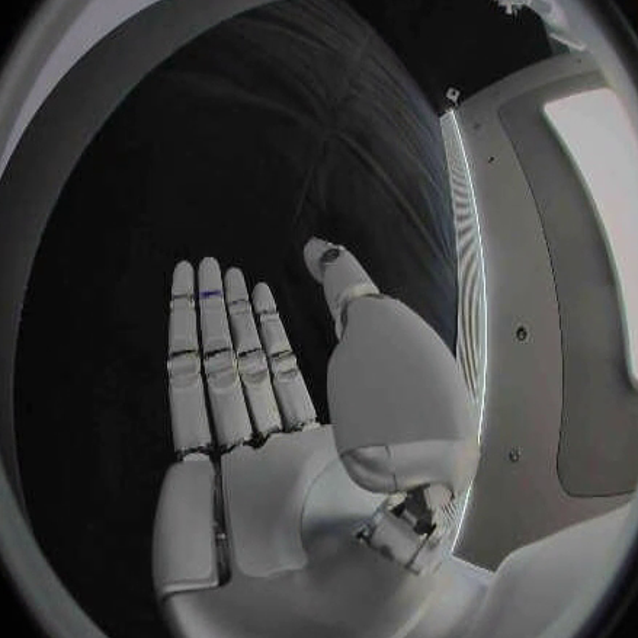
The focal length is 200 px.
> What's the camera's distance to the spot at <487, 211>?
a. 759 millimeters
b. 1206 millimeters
b. 1206 millimeters
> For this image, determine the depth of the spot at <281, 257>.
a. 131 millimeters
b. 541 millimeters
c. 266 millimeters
b. 541 millimeters
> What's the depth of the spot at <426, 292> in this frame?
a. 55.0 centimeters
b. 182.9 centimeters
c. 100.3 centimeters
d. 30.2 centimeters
c. 100.3 centimeters
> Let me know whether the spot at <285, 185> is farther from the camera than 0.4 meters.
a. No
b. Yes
b. Yes
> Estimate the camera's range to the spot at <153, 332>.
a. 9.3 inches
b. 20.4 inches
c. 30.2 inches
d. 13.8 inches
d. 13.8 inches
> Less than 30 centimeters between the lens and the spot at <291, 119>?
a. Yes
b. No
b. No
